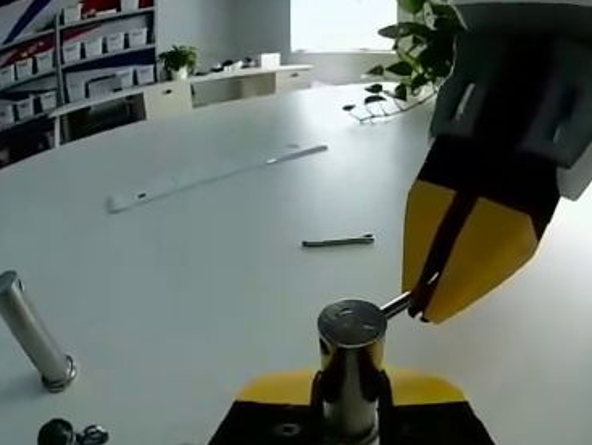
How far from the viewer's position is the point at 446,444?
6.0 cm

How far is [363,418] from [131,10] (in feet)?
18.126

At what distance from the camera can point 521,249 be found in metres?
0.092

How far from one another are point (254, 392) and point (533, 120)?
0.432 feet

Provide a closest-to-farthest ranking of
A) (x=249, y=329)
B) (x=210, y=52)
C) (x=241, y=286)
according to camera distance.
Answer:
(x=249, y=329) < (x=241, y=286) < (x=210, y=52)

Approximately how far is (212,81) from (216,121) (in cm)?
384.9

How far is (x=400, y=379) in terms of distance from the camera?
94 mm

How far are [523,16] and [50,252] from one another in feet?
1.266

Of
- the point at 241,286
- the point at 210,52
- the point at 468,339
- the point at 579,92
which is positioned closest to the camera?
the point at 579,92

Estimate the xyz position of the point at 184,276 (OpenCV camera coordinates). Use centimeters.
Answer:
(-7.8, 3.7, 22.9)

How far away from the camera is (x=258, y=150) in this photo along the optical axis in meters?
0.481

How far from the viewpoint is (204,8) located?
14.851 ft

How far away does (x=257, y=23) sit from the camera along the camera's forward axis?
4.491 m

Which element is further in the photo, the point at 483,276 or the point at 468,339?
the point at 468,339

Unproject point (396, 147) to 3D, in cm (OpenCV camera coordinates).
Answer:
(14.1, -10.7, 46.5)

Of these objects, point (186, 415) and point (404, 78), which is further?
point (404, 78)

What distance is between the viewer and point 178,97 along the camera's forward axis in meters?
2.604

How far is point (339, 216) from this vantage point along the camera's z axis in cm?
28.9

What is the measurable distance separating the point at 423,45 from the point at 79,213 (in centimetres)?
70.4

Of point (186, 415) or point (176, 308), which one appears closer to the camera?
point (186, 415)

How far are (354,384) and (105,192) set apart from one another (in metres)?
0.399

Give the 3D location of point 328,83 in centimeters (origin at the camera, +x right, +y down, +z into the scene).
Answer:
(33.6, -159.1, 367.3)

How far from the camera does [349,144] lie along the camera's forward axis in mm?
486
